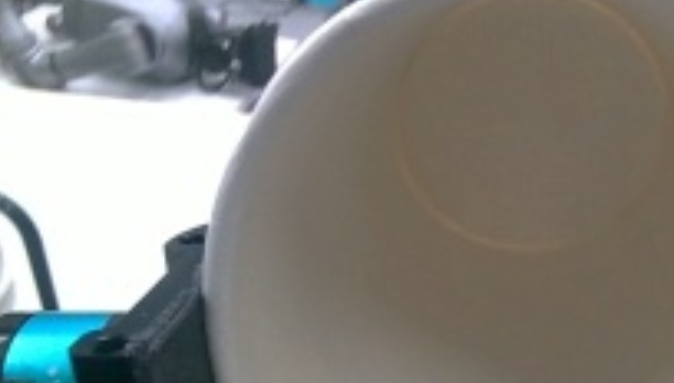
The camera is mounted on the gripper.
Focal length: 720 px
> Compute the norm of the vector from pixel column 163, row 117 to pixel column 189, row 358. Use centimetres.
56.3 cm
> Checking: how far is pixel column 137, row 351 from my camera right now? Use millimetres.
66 mm
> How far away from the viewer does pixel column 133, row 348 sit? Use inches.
2.6 in
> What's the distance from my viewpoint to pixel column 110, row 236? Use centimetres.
46.7 cm
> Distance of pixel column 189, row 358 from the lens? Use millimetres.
73 mm
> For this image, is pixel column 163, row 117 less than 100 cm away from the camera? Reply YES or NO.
YES
